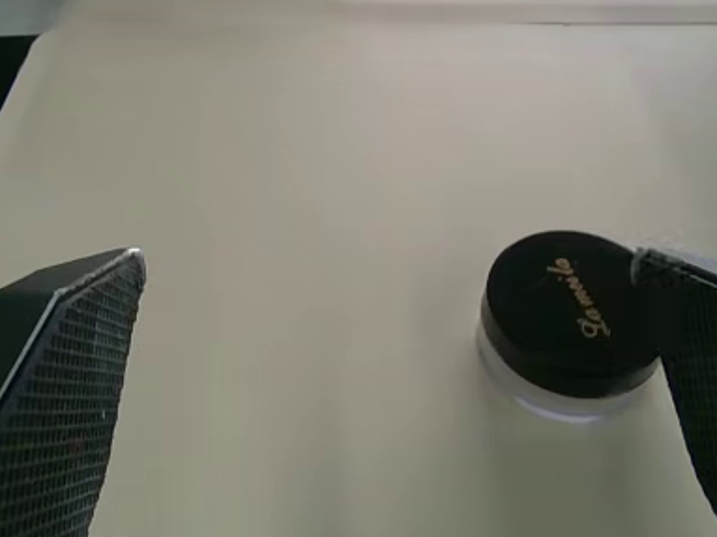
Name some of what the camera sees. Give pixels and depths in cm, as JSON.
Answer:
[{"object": "compact", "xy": [568, 320], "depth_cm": 20.4}]

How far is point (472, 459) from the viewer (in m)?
0.207

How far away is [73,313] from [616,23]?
33.0 centimetres

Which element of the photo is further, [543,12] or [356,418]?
[543,12]

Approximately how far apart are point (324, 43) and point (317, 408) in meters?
0.190

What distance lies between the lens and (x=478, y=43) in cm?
33.6

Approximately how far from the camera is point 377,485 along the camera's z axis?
203mm

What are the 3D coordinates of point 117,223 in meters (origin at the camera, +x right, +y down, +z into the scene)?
(-0.089, -0.016, 0.267)

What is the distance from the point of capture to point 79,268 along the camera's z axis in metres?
0.086

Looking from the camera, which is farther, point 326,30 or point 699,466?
point 326,30

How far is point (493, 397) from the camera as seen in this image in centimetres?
21.9

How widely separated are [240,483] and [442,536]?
0.179ft

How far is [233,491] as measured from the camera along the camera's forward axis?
201 mm

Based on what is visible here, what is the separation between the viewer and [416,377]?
22.4 cm

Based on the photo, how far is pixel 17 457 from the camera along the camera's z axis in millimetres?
64

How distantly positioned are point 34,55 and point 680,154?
0.955 ft

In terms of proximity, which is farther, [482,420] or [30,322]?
[482,420]

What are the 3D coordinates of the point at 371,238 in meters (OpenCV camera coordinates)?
(0.004, -0.011, 0.258)
